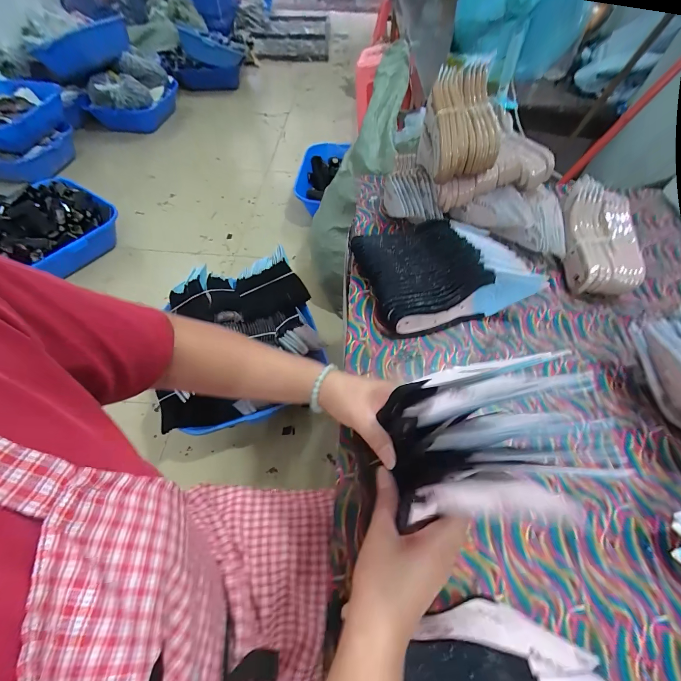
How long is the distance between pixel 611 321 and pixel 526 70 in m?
1.022

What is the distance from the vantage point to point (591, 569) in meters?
0.329

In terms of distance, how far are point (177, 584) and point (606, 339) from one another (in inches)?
24.90

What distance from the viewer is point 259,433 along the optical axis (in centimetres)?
108.5

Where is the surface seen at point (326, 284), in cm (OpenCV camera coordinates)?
(-6.1, -23.5, 129.6)

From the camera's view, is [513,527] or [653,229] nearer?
[513,527]

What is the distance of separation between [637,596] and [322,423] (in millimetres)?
851

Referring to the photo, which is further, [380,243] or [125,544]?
[380,243]

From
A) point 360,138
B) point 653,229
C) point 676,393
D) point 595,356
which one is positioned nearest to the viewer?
point 676,393

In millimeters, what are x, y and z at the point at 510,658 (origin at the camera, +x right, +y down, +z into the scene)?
(138, 258, 250)

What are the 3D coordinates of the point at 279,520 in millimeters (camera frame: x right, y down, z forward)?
(-87, 254, 436)

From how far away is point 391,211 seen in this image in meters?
0.660

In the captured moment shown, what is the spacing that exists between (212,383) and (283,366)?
0.085 metres

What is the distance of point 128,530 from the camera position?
7.18 inches

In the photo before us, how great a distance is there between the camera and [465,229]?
0.528 metres

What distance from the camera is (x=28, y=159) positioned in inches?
76.38

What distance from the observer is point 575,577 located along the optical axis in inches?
12.83

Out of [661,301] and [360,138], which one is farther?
[360,138]

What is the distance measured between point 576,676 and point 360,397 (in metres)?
0.295

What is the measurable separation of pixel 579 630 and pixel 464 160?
2.008ft

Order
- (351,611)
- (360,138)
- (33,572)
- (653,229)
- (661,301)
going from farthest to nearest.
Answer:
1. (360,138)
2. (653,229)
3. (661,301)
4. (351,611)
5. (33,572)

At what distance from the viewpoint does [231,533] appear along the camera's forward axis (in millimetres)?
410

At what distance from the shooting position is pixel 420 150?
0.611 metres
